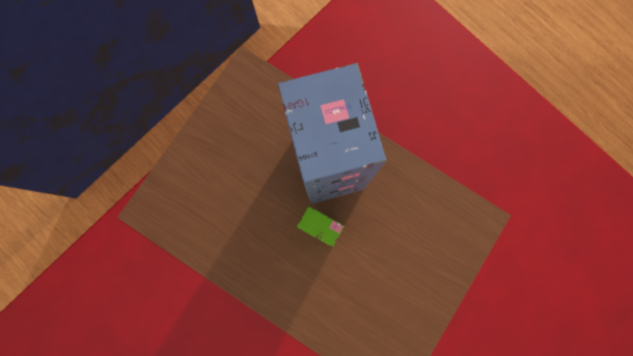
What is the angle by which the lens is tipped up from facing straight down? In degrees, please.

Roughly 7°

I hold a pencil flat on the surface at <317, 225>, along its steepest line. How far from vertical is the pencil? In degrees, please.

Roughly 90°

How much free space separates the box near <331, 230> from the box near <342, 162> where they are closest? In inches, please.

Roughly 0.3 inches

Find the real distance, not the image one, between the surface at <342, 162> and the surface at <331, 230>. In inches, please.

Roughly 4.5 inches

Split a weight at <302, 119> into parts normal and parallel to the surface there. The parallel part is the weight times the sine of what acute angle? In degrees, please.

Roughly 0°

